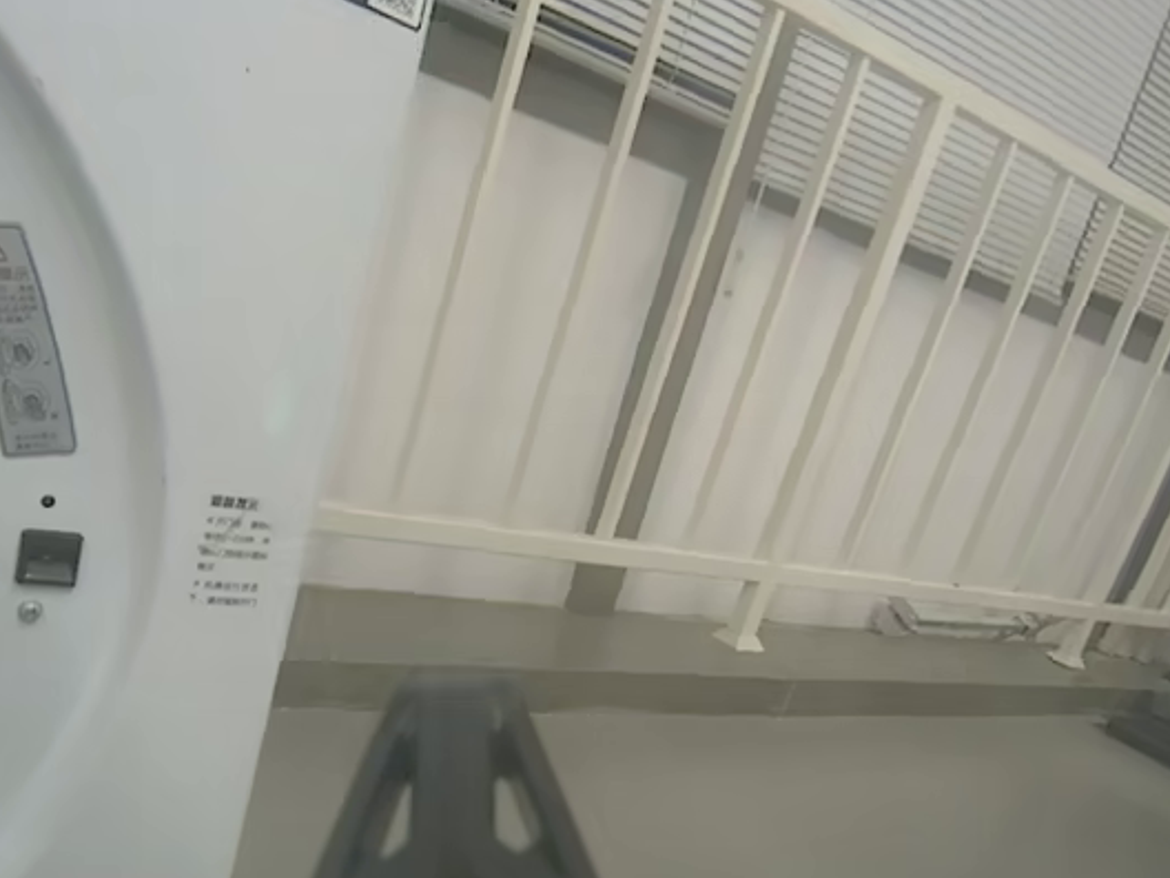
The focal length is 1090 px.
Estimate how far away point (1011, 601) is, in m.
2.210
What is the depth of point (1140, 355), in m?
2.150
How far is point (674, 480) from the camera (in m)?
1.766
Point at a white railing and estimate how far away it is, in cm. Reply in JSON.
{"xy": [1011, 550], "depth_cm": 220.5}
